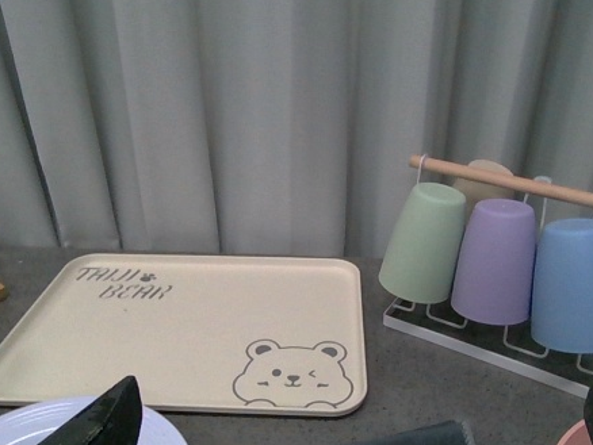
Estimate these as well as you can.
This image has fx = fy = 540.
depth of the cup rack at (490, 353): 532 millimeters
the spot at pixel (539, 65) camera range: 642 millimeters
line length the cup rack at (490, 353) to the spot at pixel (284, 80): 376 millimeters
